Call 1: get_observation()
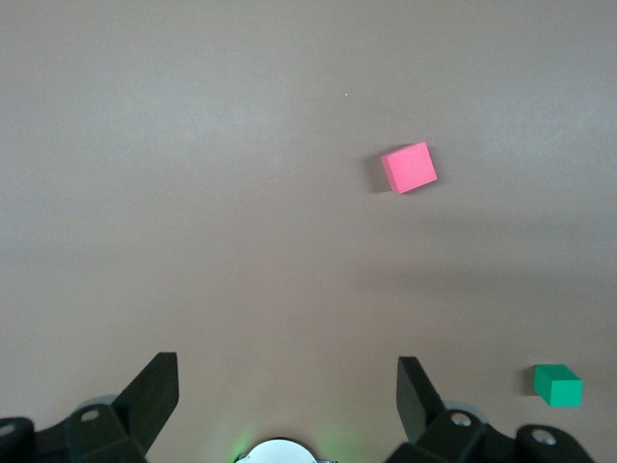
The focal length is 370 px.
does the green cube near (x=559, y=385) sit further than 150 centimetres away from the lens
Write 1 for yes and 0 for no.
0

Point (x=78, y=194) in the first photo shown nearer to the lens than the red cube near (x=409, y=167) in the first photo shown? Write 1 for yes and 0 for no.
0

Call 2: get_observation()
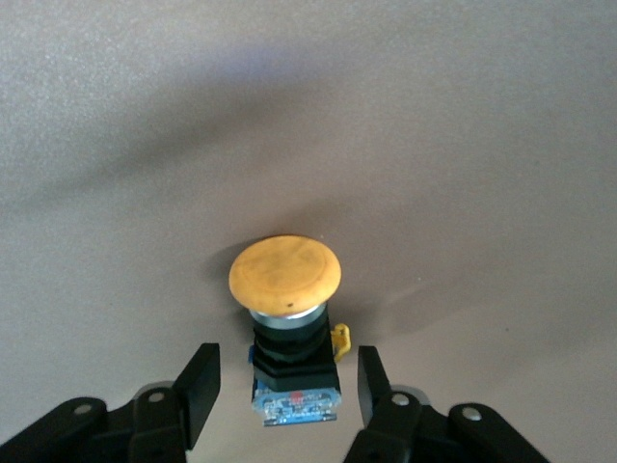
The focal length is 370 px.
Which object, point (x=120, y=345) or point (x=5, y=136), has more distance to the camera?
point (x=120, y=345)

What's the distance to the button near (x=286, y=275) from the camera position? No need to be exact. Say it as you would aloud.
twelve centimetres

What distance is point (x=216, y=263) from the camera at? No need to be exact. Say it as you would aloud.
fifteen centimetres

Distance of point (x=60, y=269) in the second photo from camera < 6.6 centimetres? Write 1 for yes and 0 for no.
0

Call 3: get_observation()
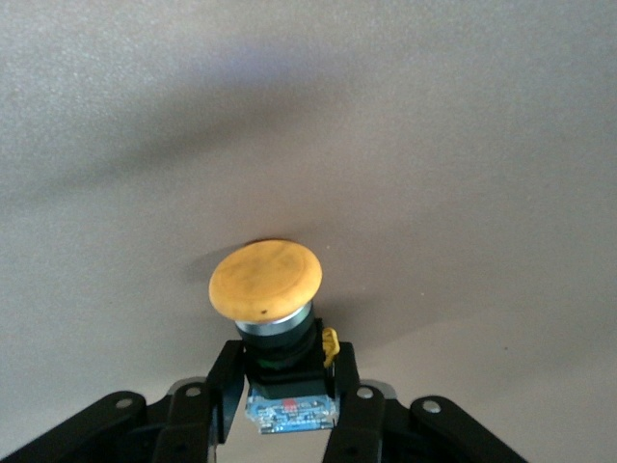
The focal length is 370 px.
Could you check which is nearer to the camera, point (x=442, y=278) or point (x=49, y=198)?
point (x=49, y=198)

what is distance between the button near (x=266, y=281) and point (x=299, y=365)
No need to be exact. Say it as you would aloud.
four centimetres

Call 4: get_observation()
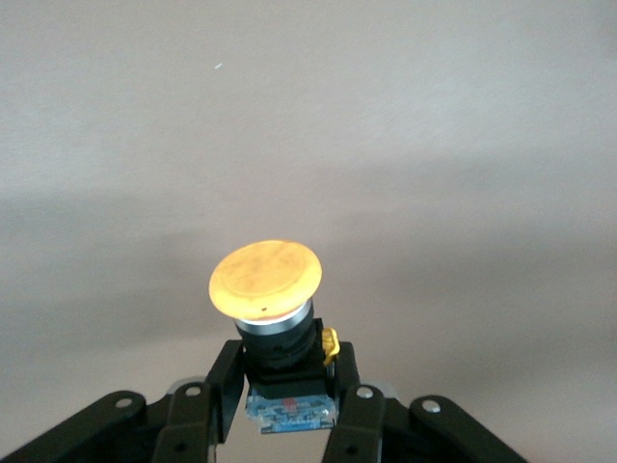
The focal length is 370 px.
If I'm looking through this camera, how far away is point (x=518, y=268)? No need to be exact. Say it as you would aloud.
thirty-four centimetres

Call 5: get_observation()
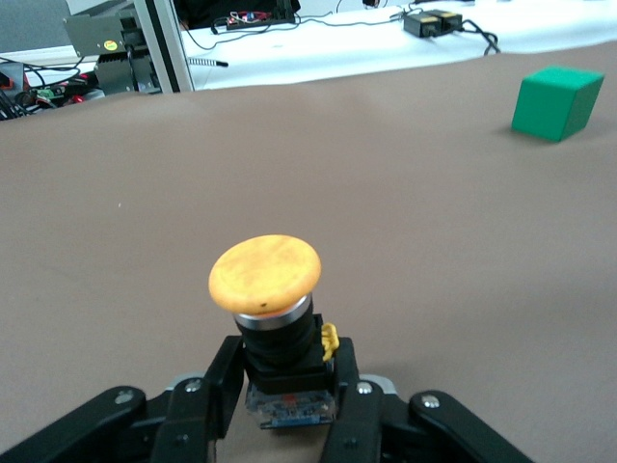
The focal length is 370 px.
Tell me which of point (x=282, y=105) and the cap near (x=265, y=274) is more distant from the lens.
point (x=282, y=105)

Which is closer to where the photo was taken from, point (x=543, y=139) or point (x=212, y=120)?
point (x=543, y=139)

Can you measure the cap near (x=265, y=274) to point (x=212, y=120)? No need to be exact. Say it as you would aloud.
forty centimetres

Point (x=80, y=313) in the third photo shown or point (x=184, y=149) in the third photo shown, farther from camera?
point (x=80, y=313) in the third photo shown

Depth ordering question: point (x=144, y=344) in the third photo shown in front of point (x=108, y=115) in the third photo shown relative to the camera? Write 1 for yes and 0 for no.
0

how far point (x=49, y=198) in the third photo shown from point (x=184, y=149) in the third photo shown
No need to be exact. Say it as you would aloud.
five centimetres

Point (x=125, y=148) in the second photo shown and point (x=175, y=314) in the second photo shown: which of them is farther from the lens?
point (x=175, y=314) in the second photo shown

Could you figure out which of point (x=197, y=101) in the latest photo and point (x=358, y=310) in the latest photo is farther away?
point (x=197, y=101) in the latest photo

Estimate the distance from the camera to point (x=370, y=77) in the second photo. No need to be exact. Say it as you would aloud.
twelve centimetres

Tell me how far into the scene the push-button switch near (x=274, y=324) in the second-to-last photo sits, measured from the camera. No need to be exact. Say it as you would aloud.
twelve centimetres

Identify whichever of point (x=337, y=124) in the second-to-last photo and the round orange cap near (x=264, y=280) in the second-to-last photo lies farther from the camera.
point (x=337, y=124) in the second-to-last photo

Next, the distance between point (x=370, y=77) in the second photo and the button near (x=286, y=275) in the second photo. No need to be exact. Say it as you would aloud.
seven centimetres

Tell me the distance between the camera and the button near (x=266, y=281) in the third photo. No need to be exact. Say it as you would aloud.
twelve centimetres

